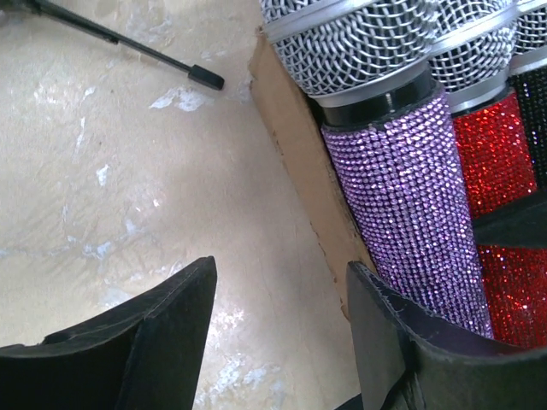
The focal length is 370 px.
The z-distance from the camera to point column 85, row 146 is 24 cm.
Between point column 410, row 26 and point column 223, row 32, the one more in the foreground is point column 410, row 26.
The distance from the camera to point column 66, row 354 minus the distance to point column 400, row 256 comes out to -7 cm.
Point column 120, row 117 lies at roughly 24 cm from the camera.
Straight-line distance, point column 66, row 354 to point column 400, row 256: 10 cm.
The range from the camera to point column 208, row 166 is 25 cm.
